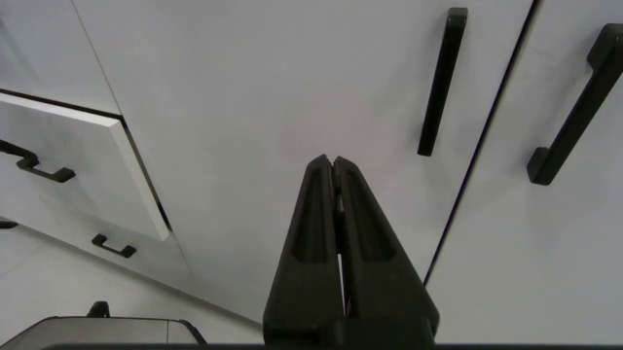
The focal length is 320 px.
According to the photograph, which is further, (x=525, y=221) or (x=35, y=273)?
(x=35, y=273)

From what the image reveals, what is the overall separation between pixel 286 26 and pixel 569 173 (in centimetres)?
24.1

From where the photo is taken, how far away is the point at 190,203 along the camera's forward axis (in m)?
0.452

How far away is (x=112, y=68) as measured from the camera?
1.129 feet

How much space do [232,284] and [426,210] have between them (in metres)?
0.393

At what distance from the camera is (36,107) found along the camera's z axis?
0.426m

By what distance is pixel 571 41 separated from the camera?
186mm

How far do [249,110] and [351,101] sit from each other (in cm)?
10.5

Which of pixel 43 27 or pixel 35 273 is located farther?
pixel 35 273

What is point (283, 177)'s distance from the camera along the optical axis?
0.349 m

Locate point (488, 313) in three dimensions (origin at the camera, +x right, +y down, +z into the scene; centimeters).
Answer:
(20.1, 15.4, 36.0)

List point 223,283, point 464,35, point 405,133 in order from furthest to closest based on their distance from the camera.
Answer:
1. point 223,283
2. point 405,133
3. point 464,35

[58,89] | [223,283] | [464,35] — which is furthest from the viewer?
[223,283]

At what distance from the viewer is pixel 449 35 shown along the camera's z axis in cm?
18.6

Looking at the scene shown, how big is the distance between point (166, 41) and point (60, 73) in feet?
0.641

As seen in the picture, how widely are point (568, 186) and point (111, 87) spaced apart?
1.512 feet

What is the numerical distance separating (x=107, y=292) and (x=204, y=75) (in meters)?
0.745

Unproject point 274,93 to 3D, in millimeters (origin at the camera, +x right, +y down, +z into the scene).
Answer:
(-33, -77, 287)

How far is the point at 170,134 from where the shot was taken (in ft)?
1.232

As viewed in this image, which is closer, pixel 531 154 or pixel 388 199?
pixel 531 154

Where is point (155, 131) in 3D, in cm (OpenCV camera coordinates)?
(-19.0, -5.7, 38.3)

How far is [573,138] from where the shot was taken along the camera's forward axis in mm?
197

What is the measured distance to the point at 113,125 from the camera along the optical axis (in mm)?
386
